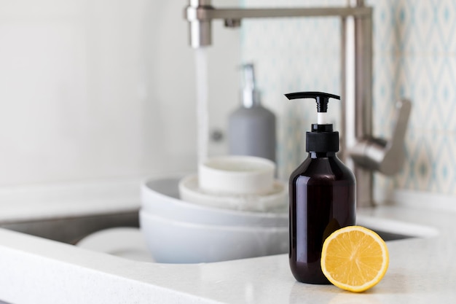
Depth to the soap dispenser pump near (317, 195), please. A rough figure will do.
128 cm
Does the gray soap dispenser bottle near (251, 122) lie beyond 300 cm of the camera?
no
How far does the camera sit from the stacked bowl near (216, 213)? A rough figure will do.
156 cm
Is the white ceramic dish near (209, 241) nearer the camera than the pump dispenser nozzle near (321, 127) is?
no
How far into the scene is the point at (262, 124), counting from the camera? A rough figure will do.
192 cm
